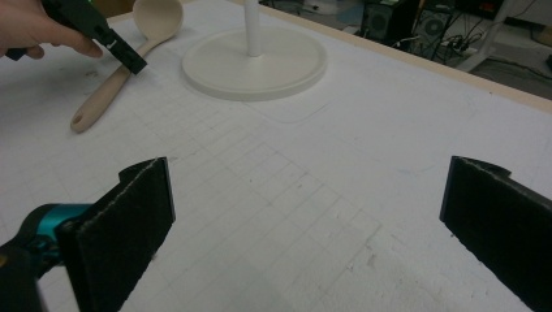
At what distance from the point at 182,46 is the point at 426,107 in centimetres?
37.6

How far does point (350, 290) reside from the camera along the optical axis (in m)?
0.187

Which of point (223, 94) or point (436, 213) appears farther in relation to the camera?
point (223, 94)

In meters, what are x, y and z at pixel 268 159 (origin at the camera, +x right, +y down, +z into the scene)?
(-0.007, 0.004, 0.275)

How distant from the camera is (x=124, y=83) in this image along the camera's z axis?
14.92 inches

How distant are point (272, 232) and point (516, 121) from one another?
0.301 metres

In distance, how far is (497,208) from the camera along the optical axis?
0.228 feet

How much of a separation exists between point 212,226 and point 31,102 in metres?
0.314

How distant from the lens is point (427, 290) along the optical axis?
0.186m

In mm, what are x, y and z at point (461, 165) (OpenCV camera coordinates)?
(53, 3, 80)

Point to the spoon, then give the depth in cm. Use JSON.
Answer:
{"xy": [111, 83], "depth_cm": 35.1}

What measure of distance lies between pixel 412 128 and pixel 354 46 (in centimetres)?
21.0

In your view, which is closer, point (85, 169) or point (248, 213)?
point (248, 213)

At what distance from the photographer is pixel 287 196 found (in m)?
0.242

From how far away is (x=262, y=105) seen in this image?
0.338 m

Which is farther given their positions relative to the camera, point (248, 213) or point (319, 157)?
point (319, 157)

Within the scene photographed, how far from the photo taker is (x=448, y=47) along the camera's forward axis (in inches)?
69.12

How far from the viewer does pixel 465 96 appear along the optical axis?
34.7 centimetres
